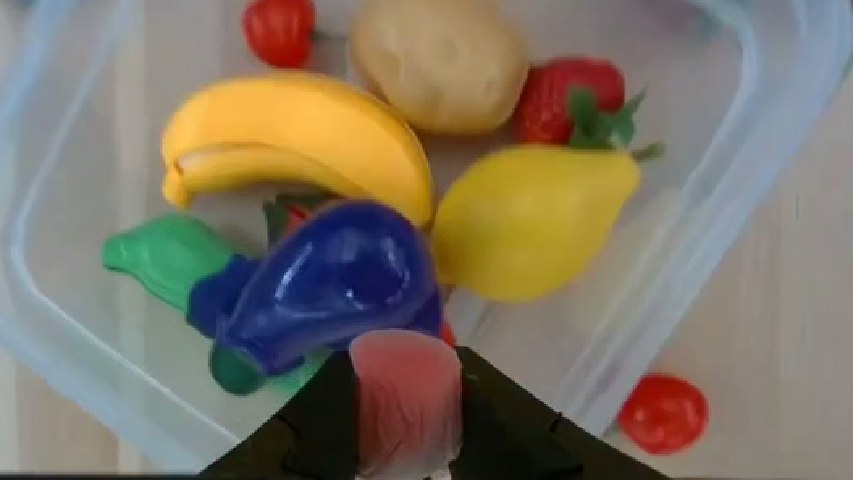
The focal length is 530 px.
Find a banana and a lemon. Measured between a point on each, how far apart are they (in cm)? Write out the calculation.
Banana: pixel (304, 141), depth: about 16.0 cm
Lemon: pixel (532, 217), depth: about 13.9 cm
Difference in the image plane: about 6.8 cm
Depth difference = 16.0 - 13.9 = 2.1 cm
Straight-line distance = sqrt(difference in the image plane^2 + depth difference^2) = sqrt(6.8^2 + 2.1^2) = 7.1 cm
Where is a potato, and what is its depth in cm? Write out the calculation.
Pixel: (440, 57)
Edge pixels: (351, 61), (529, 61)
Size in pixels = 529 - 351 = 178 px
Physical size: about 5.4 cm
Distance = focal length * physical size / size in pixels = 530 * 5.4 / 178 = 16.1 cm
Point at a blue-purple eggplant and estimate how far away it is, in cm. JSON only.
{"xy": [320, 286], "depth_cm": 13.0}
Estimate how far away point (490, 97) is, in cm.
14.9
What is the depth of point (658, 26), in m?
0.17
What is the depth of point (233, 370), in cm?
14.9
